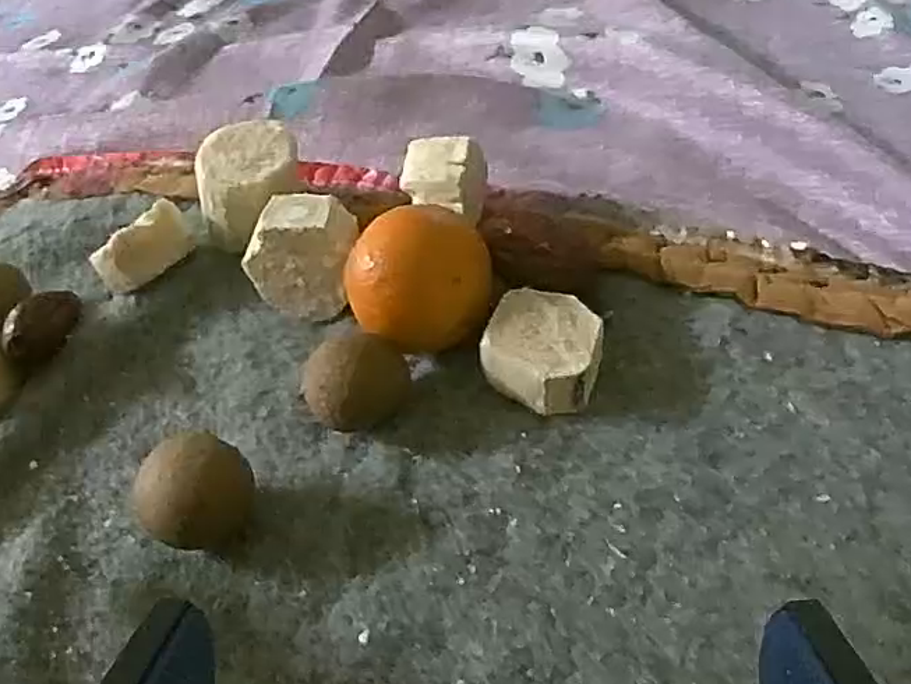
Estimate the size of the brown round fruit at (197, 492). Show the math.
Actual span ≈ 2.5 cm
Edges: (139, 465), (252, 518)
Span in the image = √((252 - 139)² + (518 - 465)²) = 125 px
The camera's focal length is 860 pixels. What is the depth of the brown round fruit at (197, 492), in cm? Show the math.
Depth = focal length × actual span / span in the image = 860 × 2.5 / 125 = 17.2 cm
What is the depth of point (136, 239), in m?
0.21
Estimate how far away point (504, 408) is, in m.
0.19
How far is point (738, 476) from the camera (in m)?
0.17
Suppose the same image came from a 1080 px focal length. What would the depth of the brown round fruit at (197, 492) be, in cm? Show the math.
Depth = focal length × actual span / span in the image = 1080 × 2.5 / 125 = 21.6 cm
